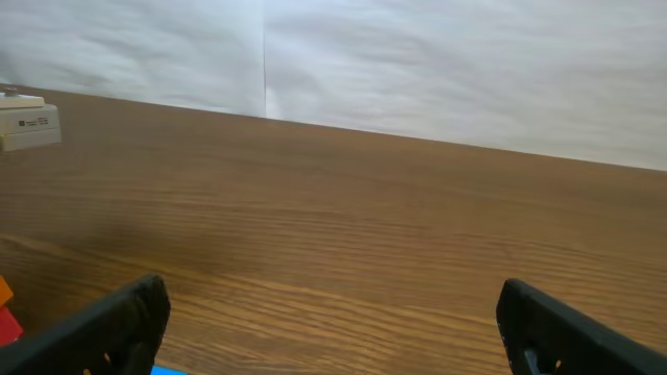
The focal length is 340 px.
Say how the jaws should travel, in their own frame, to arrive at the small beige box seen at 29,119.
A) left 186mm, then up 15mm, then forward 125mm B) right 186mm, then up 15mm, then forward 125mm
A

